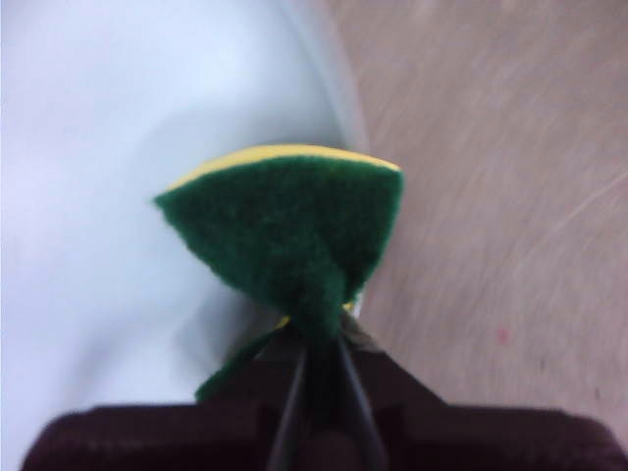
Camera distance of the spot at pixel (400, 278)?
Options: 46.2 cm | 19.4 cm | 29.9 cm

29.9 cm

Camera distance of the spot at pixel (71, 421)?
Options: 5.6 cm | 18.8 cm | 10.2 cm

5.6 cm

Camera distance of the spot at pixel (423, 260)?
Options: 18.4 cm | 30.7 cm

30.7 cm

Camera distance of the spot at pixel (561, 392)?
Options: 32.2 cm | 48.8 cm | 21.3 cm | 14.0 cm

32.2 cm

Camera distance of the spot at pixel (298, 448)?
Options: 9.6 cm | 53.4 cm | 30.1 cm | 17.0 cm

9.6 cm

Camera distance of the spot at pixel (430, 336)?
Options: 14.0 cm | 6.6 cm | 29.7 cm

29.7 cm

